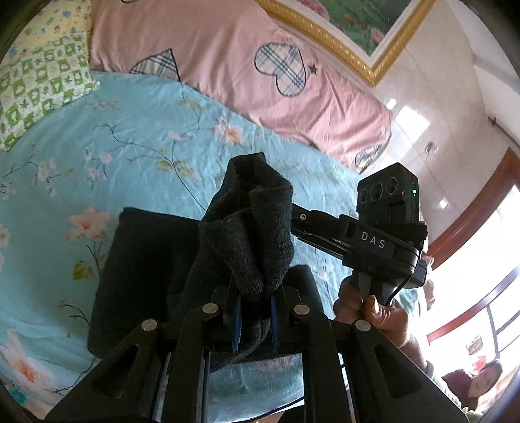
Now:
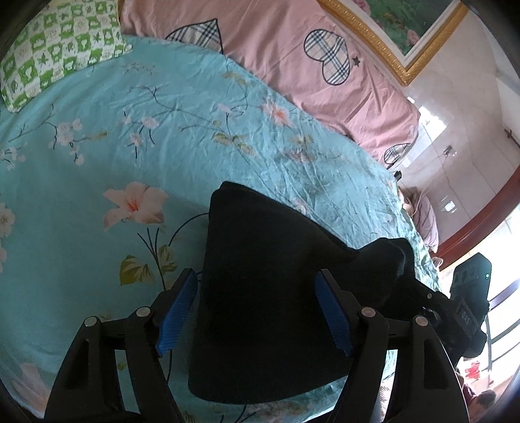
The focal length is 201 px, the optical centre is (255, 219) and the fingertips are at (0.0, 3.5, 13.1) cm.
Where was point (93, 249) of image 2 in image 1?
[58, 256]
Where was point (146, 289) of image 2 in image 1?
[89, 283]
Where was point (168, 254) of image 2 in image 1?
[105, 260]
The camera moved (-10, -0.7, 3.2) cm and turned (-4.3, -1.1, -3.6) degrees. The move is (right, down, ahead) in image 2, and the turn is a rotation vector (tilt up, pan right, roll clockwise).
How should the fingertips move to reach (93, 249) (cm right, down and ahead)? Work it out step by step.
Same point in image 1: (58, 256)
Lens distortion: too large to triangulate
Estimated depth ≈ 12.2 cm
Right of the camera ≈ -13.1 cm
Down from the camera ≈ 2.5 cm
From the fingertips = (right, down, depth) - fingertips = (-13.1, 2.5, 12.2) - (0.0, 3.5, 13.1) = (-13.1, -1.0, -0.9) cm
Between the fingers? no
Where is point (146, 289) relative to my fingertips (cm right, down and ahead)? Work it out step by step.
Same point in image 1: (89, 283)
Lens distortion: too large to triangulate
Estimated depth ≈ 13.4 cm
Right of the camera ≈ -8.6 cm
Down from the camera ≈ 5.5 cm
From the fingertips = (right, down, depth) - fingertips = (-8.6, 5.5, 13.4) - (0.0, 3.5, 13.1) = (-8.6, 2.0, 0.3) cm
Between the fingers? no
